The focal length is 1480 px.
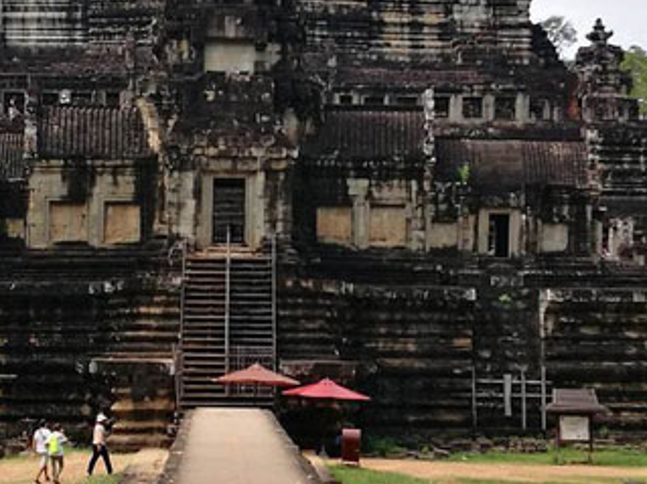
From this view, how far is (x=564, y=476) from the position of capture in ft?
86.2

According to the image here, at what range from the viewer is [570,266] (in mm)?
34010

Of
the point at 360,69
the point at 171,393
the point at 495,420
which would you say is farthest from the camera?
the point at 360,69

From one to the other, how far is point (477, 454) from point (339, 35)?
26.0 m

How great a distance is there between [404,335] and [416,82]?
16933 millimetres

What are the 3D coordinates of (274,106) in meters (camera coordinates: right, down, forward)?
(-1.07, -3.00, 32.61)

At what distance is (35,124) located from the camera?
108ft

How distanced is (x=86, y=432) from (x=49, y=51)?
24.8 metres

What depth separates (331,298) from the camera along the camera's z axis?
30544mm

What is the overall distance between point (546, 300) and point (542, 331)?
0.68m

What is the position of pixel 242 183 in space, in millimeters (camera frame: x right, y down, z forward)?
(-1759, -1276, 32065)

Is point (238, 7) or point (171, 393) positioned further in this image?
point (238, 7)

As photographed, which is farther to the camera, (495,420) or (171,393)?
(495,420)

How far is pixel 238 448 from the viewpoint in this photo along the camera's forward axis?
68.6 feet

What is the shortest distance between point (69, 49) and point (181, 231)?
21.8 meters

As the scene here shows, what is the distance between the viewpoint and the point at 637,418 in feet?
107

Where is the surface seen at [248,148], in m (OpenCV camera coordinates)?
(-1.61, -2.01, 31.77)

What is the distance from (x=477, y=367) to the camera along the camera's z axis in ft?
106

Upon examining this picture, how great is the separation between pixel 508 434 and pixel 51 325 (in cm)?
1001

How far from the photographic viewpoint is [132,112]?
1307 inches

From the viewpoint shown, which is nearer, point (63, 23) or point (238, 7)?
point (238, 7)

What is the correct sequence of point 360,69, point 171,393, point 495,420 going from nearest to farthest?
1. point 171,393
2. point 495,420
3. point 360,69

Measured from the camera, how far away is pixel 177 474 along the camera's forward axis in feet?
59.6
